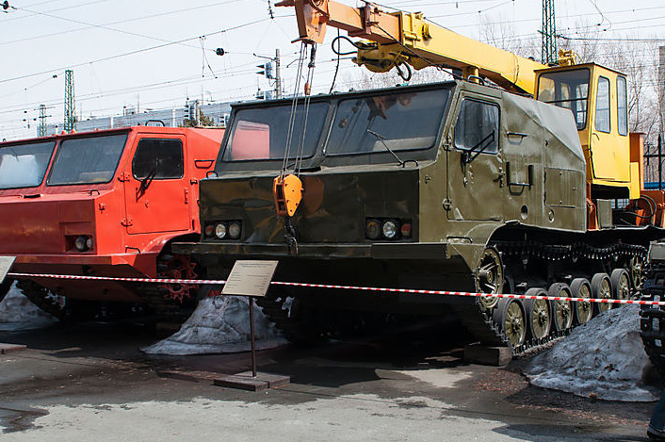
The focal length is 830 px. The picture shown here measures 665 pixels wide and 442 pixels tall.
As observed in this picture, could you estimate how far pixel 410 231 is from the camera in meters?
7.57

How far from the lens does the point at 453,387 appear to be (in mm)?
7599

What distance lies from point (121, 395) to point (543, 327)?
4800 millimetres

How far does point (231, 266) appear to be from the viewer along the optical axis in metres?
8.94

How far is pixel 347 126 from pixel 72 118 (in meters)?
37.0

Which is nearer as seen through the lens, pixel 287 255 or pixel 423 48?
pixel 287 255

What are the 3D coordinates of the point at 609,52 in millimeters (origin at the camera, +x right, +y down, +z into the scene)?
(14636, -8903, 43178)

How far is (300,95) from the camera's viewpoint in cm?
917

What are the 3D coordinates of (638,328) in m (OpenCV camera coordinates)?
(2.93, 1.03, 7.79)

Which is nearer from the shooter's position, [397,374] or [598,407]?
[598,407]

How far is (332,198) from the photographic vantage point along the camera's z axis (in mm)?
7998

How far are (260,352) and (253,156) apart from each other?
7.82 ft

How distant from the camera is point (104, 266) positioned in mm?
10324

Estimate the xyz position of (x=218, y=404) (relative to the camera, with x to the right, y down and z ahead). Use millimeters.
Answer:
(-987, 1585, 7137)

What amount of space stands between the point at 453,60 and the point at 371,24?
185 centimetres

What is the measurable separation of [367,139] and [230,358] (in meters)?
3.07

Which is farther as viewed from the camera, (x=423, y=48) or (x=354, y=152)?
(x=423, y=48)

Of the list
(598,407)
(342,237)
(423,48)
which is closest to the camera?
(598,407)

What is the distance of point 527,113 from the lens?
9271 mm

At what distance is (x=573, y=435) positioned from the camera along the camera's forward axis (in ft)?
19.0

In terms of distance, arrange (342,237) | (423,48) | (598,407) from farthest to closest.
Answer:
(423,48)
(342,237)
(598,407)

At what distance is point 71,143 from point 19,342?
278 centimetres

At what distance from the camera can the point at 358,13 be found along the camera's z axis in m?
9.70
